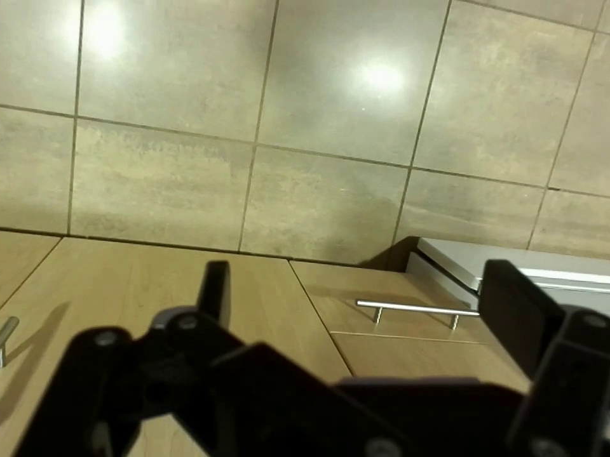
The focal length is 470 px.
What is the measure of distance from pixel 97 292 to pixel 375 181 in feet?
2.11

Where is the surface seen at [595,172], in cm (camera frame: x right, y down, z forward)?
(69.2, -13.3, 117.6)

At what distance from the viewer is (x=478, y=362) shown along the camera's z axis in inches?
25.87

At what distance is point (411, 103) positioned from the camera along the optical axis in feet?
3.36

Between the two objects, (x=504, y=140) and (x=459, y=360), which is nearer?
(x=459, y=360)

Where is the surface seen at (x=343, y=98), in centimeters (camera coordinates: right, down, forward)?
(7.9, -27.4, 98.6)

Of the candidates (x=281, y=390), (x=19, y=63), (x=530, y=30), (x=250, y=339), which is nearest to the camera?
(x=281, y=390)

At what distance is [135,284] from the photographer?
2.241 feet

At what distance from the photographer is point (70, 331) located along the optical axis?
1.713 feet

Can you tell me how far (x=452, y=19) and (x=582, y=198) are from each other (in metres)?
0.55

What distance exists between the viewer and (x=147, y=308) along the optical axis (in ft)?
2.02

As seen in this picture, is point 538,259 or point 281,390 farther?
point 538,259

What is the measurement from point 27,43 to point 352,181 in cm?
69.1

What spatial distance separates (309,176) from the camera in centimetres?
101.4

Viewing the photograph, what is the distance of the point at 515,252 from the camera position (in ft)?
3.66

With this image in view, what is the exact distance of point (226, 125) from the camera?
0.94 m

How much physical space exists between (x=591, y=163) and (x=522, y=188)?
7.05 inches

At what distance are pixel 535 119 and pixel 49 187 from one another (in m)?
1.06

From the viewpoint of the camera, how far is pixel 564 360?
0.324 ft

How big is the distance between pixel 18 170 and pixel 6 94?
0.14 m

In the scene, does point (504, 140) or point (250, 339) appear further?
point (504, 140)

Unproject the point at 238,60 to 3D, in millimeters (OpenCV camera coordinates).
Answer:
(-132, -333, 915)

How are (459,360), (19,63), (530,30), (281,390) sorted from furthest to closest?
(530,30) → (19,63) → (459,360) → (281,390)
